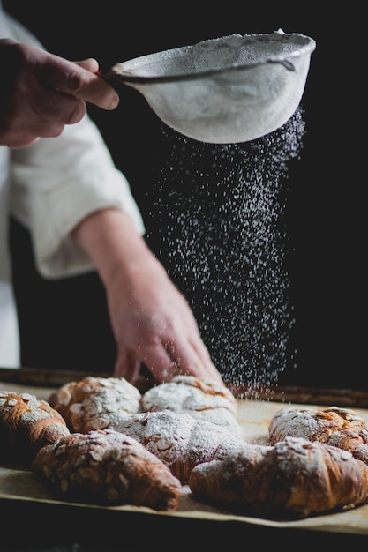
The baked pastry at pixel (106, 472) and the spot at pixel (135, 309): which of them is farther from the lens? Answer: Farther: the spot at pixel (135, 309)
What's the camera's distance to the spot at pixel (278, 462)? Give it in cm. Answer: Close to 90.3 cm.
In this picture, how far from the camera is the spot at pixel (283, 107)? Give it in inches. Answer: 39.3 in from the camera.
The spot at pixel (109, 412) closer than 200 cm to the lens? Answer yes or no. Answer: Yes
